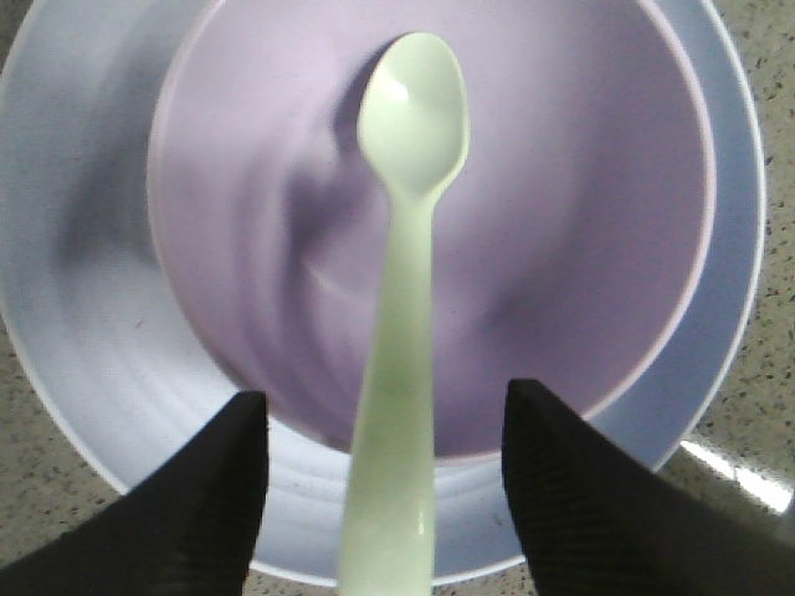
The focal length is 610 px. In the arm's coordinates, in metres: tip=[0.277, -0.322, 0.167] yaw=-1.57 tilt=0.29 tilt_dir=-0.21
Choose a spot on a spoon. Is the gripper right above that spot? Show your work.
Spoon: pixel (413, 130)
Going straight down, the gripper lands at: (385, 424)
Error right in the image ≈ 0.010 m
Error up in the image ≈ 0.064 m
Image right, in the arm's axes = (cos(yaw), sin(yaw)) = (cos(-1.57), sin(-1.57)) = (0.001, -1.000)
Image up, in the arm's axes = (-sin(yaw), cos(yaw)) = (1.000, 0.001)
Move = error right × image right + error up × image up = 0.010 × (0.001, -1.000) + 0.064 × (1.000, 0.001) = (0.064, -0.010) m
New position = tip + move = (0.277, -0.322) + (0.064, -0.010) = (0.341, -0.332) m
Length of the move = √(0.064² + (-0.010)²) = 0.065 m
Lined up (within 0.02 m)? 0.065 ≥ 0.02, so no
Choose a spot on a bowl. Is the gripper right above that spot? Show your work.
Bowl: pixel (573, 224)
Going straight down, the gripper lands at: (385, 424)
Error right in the image ≈ 0.058 m
Error up in the image ≈ 0.039 m
Image right, in the arm's axes = (cos(yaw), sin(yaw)) = (cos(-1.57), sin(-1.57)) = (0.001, -1.000)
Image up, in the arm's axes = (-sin(yaw), cos(yaw)) = (1.000, 0.001)
Move = error right × image right + error up × image up = 0.058 × (0.001, -1.000) + 0.039 × (1.000, 0.001) = (0.039, -0.058) m
New position = tip + move = (0.277, -0.322) + (0.039, -0.058) = (0.316, -0.380) m
Length of the move = √(0.039² + (-0.058)²) = 0.070 m
Lined up (within 0.02 m)? 0.070 ≥ 0.02, so no
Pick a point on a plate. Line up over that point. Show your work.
Plate: pixel (119, 369)
Going straight down, the gripper lands at: (385, 424)
Error right in the image ≈ -0.071 m
Error up in the image ≈ -0.005 m, ignoring height (the point only appears above the landing spot because of the viewpoint)
Image right, in the arm's axes = (cos(yaw), sin(yaw)) = (cos(-1.57), sin(-1.57)) = (0.001, -1.000)
Image up, in the arm's axes = (-sin(yaw), cos(yaw)) = (1.000, 0.001)
Move = error right × image right + error up × image up = -0.071 × (0.001, -1.000) + (-0.005) × (1.000, 0.001) = (-0.005, 0.071) m
New position = tip + move = (0.277, -0.322) + (-0.005, 0.071) = (0.272, -0.251) m
Length of the move = √((-0.005)² + 0.071²) = 0.071 m
Lined up to begin with (within 0.02 m)? 0.071 ≥ 0.02, so no
